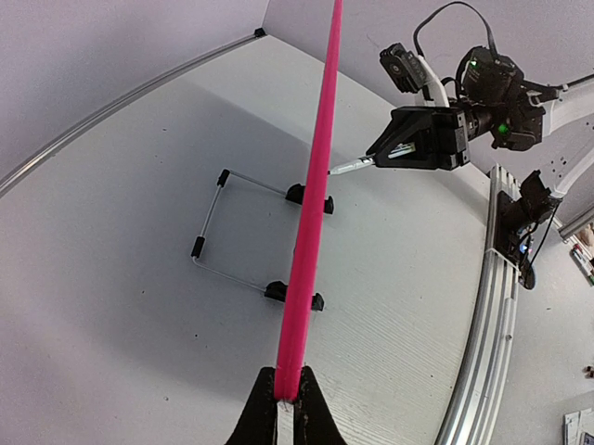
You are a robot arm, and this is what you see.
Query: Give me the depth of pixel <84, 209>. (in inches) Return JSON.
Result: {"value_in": 14.7}
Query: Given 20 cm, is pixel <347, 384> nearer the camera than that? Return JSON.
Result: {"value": false}
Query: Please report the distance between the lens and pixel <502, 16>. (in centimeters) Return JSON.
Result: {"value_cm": 47.9}
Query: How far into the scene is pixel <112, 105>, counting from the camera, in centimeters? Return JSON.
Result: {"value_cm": 49.1}
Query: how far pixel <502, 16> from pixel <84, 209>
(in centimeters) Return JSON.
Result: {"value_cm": 86.3}
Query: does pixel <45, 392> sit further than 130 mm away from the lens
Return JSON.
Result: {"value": true}
